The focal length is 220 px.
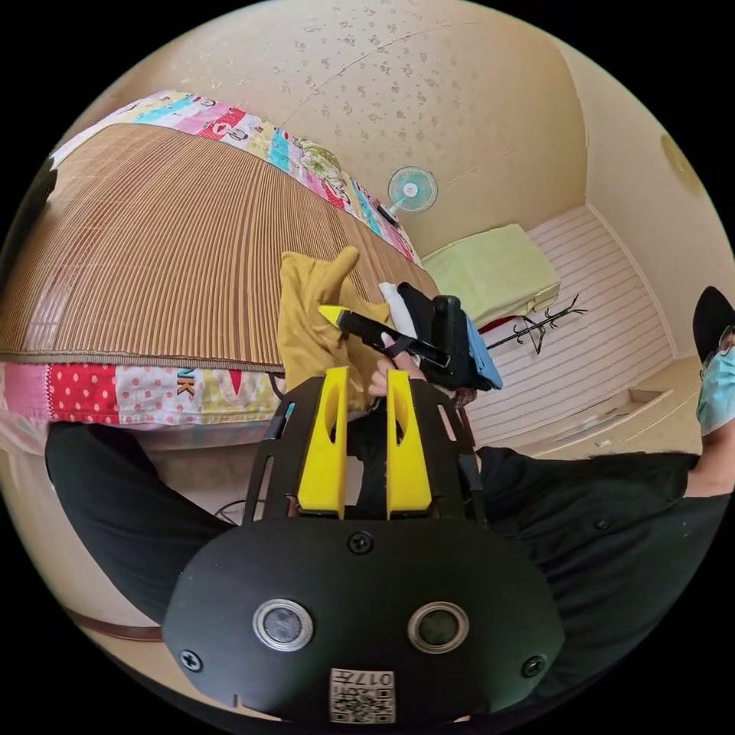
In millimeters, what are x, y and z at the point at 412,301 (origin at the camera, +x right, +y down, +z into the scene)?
(142, -240, 679)

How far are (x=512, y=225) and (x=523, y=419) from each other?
86.96 inches

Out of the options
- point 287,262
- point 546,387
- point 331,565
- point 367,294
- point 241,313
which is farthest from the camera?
point 546,387

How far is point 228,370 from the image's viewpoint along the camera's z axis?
9.56 inches

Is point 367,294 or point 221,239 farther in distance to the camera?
point 367,294

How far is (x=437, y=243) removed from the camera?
2.032 meters

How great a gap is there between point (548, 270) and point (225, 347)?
8.516ft

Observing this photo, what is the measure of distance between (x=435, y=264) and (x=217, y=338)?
2.405m

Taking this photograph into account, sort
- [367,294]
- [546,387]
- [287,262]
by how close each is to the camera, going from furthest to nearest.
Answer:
[546,387] > [367,294] > [287,262]

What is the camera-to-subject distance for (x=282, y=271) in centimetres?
37.1

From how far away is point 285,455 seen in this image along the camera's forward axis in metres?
0.074

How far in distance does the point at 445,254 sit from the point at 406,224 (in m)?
0.614

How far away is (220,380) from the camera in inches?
9.11

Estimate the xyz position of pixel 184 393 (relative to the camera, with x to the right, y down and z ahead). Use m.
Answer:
(-0.209, 0.022, 0.192)

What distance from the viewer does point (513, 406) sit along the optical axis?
215.9cm

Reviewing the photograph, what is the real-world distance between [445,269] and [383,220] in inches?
44.04

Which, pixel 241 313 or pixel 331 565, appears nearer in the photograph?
pixel 331 565

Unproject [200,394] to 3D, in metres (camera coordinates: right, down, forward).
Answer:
(-0.197, 0.023, 0.206)

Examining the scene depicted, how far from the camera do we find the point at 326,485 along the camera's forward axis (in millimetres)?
66

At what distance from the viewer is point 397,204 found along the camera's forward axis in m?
1.246

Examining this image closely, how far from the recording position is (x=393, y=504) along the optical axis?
61mm

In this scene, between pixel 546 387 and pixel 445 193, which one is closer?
pixel 445 193

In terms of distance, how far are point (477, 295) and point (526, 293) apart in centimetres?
50.5
